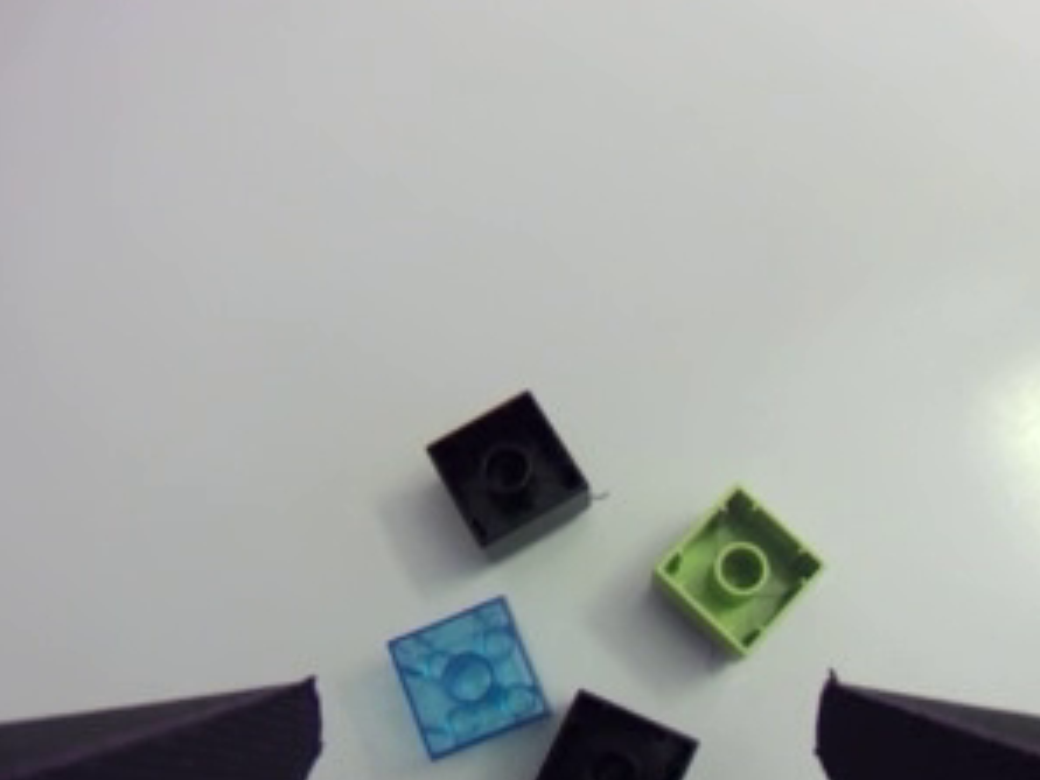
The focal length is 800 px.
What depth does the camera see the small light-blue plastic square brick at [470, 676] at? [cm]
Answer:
18.8 cm.
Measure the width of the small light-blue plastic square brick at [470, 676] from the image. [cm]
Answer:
3.2 cm.
